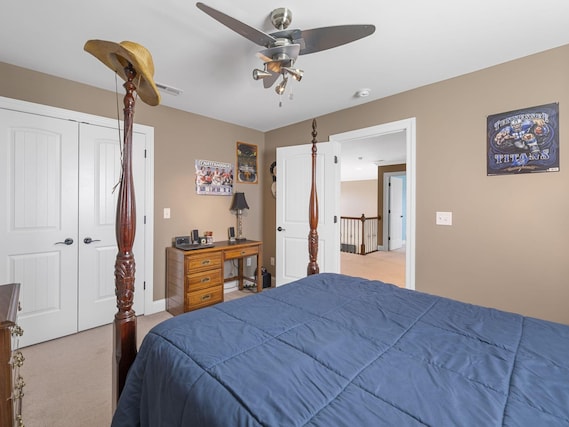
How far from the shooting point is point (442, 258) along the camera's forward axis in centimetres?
263

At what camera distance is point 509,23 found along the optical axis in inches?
72.0

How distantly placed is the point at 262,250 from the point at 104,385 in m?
2.39

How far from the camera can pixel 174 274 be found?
10.0ft

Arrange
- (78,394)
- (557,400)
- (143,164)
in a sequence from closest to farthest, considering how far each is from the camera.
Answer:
(557,400), (78,394), (143,164)

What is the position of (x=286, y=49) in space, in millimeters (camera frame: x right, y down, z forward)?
(8, -961, 1565)

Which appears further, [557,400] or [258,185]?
[258,185]

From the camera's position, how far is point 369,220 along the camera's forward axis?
289 inches

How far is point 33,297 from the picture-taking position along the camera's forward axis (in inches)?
90.4

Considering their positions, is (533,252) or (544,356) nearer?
(544,356)

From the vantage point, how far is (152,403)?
93 centimetres

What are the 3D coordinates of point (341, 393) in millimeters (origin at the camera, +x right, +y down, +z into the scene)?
(156, 499, 747)

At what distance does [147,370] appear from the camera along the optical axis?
3.24ft

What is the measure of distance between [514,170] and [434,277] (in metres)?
1.13

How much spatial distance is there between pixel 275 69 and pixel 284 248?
239 centimetres

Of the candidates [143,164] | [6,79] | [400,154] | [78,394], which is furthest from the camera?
[400,154]

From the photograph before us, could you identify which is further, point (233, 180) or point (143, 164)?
point (233, 180)

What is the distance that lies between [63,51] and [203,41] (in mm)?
1141

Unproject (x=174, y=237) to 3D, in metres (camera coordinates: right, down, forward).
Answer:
(-1.37, 0.30, 3.25)

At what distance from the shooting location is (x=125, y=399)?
1.03 meters

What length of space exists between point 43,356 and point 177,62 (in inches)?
106

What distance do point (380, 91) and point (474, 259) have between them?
72.9 inches

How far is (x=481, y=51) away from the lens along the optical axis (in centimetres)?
214
